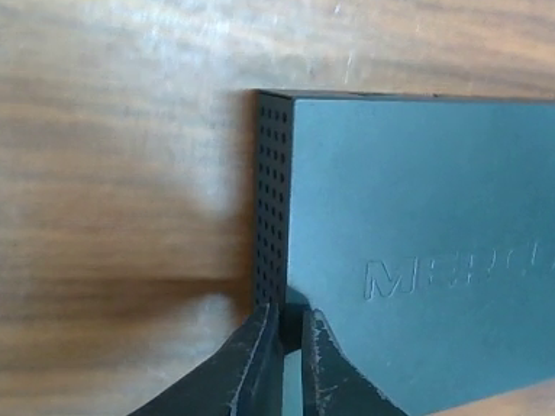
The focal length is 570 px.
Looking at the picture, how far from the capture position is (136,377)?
0.531 feet

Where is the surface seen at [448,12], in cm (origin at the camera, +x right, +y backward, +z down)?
(5.3, -17.1, -6.0)

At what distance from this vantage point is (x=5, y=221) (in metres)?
0.139

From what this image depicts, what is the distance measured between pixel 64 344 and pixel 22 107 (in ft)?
0.201

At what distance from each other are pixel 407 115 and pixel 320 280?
1.90 inches

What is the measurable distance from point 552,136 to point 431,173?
0.047m

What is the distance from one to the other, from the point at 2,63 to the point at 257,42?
0.199 ft

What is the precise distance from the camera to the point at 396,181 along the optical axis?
5.83 inches

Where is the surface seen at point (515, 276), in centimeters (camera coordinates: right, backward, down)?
(7.6, -17.5, 2.2)

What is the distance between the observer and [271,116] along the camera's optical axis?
0.477 feet

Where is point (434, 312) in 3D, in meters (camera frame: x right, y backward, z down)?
(0.047, -0.165, 0.031)

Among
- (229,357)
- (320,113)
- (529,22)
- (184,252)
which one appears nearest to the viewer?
(229,357)

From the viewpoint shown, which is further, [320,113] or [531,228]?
[531,228]

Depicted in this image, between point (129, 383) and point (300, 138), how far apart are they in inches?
3.37

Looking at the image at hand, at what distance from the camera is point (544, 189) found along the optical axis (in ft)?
0.561

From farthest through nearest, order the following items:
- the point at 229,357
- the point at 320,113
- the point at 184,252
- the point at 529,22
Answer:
the point at 529,22 > the point at 184,252 > the point at 320,113 > the point at 229,357

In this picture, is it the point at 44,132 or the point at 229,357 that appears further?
the point at 44,132

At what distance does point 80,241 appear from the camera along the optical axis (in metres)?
0.147

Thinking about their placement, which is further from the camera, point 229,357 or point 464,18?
point 464,18

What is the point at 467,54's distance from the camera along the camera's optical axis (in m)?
0.178

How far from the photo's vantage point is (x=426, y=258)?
6.23 inches

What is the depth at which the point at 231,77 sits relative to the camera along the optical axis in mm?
151

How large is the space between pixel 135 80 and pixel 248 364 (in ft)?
0.253
